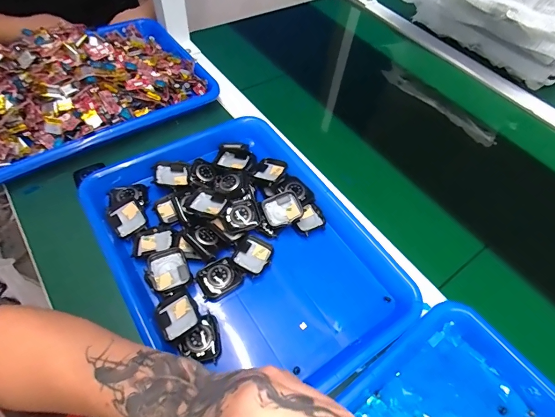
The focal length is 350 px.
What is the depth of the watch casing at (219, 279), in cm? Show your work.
Opposite edges: (203, 293), (240, 271)
Physical span ≈ 4.6 cm
Span in pixels = √((240 - 203)² + (293 - 271)²) = 43 px
Depth = focal length × physical span / span in pixels = 350 × 4.6 / 43 = 37.4 cm
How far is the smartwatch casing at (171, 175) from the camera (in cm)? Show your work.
Opposite edges: (154, 174), (189, 175)
Physical span ≈ 4.3 cm
Span in pixels = √((189 - 154)² + (175 - 174)²) = 35 px
Depth = focal length × physical span / span in pixels = 350 × 4.3 / 35 = 43.0 cm
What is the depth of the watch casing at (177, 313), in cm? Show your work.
Opposite edges: (158, 327), (196, 304)
Physical span ≈ 4.3 cm
Span in pixels = √((196 - 158)² + (327 - 304)²) = 44 px
Depth = focal length × physical span / span in pixels = 350 × 4.3 / 44 = 34.2 cm
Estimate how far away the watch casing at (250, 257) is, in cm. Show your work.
Opposite edges: (237, 245), (269, 263)
Physical span ≈ 4.0 cm
Span in pixels = √((269 - 237)² + (263 - 245)²) = 37 px
Depth = focal length × physical span / span in pixels = 350 × 4.0 / 37 = 37.8 cm
